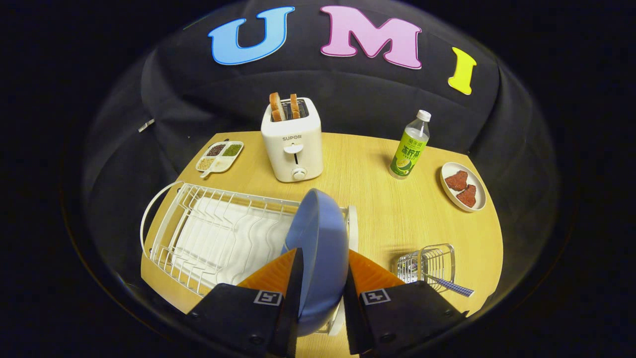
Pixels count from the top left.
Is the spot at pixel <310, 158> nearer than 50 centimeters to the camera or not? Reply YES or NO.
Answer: YES
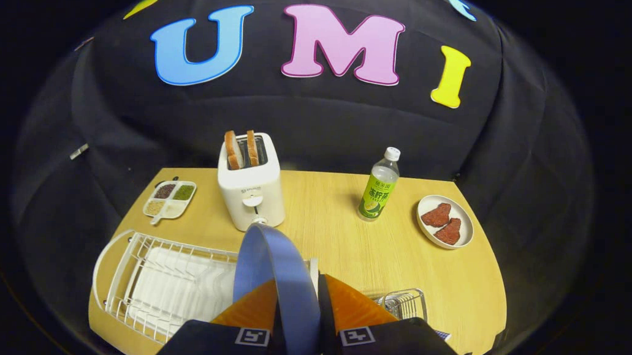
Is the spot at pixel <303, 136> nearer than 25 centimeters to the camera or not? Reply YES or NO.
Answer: NO
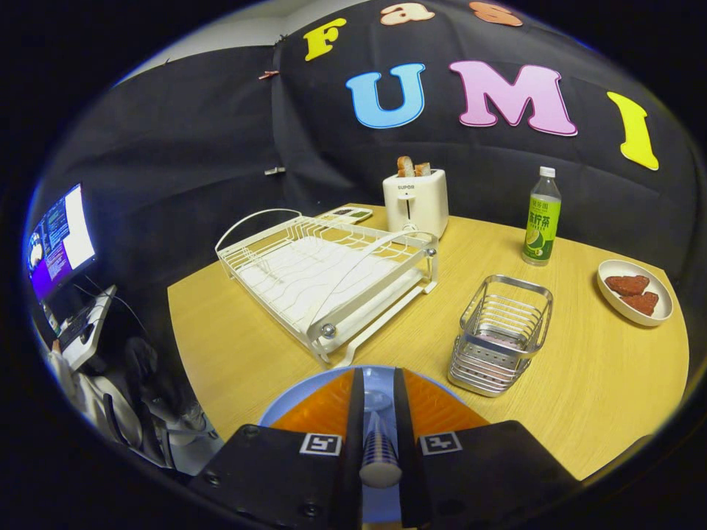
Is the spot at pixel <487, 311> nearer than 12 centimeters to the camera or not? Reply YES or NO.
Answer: NO
